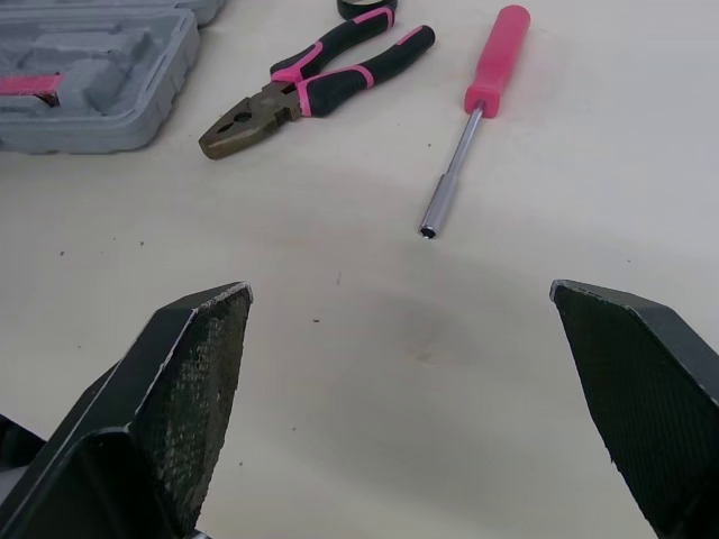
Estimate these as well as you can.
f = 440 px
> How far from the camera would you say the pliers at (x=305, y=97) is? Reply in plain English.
The estimated depth of the pliers at (x=305, y=97) from the camera is 24.4 cm.
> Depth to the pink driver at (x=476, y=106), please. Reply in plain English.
From the viewpoint of this photo, the pink driver at (x=476, y=106) is 23.8 cm away.
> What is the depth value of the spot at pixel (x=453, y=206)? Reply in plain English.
From the viewpoint of this photo, the spot at pixel (x=453, y=206) is 20.8 cm away.
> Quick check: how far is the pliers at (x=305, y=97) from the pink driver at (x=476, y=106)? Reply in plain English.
Between the pliers at (x=305, y=97) and the pink driver at (x=476, y=106), the distance is 9.4 cm.
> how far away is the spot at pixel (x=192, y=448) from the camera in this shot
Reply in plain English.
Along the camera's viewing axis, the spot at pixel (x=192, y=448) is 6.8 cm out.
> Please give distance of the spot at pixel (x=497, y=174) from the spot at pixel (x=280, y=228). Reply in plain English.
The segment joining the spot at pixel (x=497, y=174) and the spot at pixel (x=280, y=228) has a length of 10.9 cm.
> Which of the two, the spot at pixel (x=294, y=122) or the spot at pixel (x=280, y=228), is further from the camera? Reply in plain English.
From the camera's viewpoint, the farther of the spot at pixel (x=294, y=122) and the spot at pixel (x=280, y=228) is the spot at pixel (x=294, y=122).
